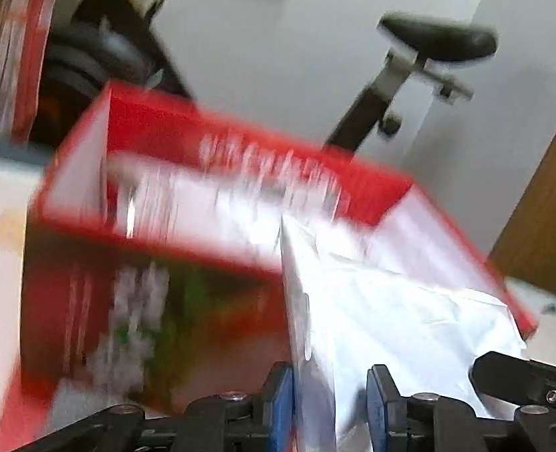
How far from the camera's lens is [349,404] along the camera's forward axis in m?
0.136

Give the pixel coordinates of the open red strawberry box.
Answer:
[84,287]

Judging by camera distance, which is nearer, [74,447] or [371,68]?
[74,447]

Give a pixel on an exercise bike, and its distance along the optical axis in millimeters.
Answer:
[429, 41], 876 millimeters

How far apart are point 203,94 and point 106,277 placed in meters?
1.031

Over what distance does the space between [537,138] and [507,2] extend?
1.423ft

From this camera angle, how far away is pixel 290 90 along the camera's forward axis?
3.958 ft

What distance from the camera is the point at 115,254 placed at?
0.213 metres

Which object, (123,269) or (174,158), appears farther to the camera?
(174,158)

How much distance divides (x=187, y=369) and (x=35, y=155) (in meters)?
0.384

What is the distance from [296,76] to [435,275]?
91.1 cm

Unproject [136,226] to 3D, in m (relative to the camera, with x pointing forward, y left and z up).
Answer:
(0.309, 0.091, 0.000)

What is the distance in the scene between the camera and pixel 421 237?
1.384 feet

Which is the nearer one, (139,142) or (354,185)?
(139,142)

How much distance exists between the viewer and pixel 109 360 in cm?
24.2

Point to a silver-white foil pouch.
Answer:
(403,313)

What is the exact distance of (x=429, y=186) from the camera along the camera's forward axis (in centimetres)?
116.2

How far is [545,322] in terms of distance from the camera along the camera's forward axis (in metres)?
0.610

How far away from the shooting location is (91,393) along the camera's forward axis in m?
0.229

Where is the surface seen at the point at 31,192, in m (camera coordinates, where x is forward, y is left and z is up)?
(0.446, 0.243, 0.036)
